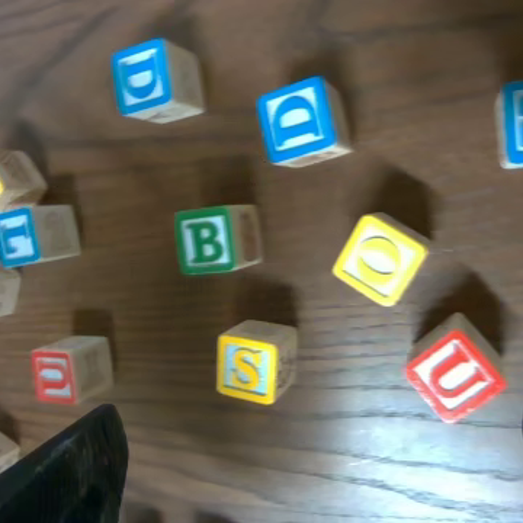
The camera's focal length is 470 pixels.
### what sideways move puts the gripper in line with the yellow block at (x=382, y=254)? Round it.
Best guess: 3 centimeters right.

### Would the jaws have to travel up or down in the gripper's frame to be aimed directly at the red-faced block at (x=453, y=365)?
You'd move down.

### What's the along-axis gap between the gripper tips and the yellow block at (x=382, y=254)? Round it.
About 11 centimeters, forward only.

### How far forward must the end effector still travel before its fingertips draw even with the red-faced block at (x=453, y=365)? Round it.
8 centimeters ahead.

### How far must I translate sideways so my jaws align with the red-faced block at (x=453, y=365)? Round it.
6 centimeters right, more or less.

